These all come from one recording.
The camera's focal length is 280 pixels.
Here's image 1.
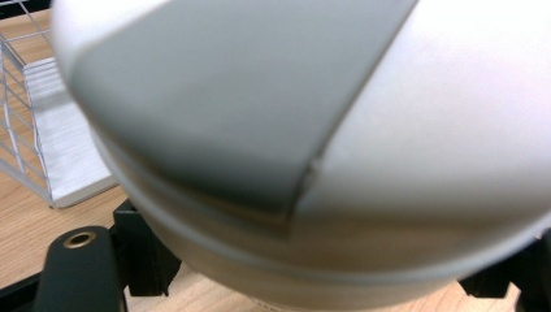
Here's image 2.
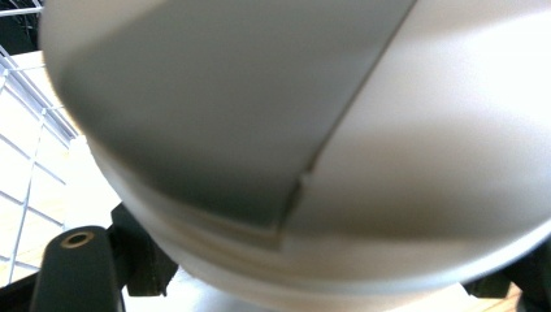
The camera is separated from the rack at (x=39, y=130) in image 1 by 19.9 centimeters.
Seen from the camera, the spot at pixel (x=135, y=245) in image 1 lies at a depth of 6.7 centimeters.
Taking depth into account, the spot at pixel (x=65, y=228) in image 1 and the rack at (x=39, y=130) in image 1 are 7.7 centimeters apart.
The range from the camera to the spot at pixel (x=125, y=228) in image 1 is 6.7 centimeters.
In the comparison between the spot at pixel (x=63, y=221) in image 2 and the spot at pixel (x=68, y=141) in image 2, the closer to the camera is the spot at pixel (x=63, y=221) in image 2.
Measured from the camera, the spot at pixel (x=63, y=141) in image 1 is 19.3 centimeters away.
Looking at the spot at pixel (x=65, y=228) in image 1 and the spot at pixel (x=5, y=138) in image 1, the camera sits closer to the spot at pixel (x=65, y=228) in image 1.
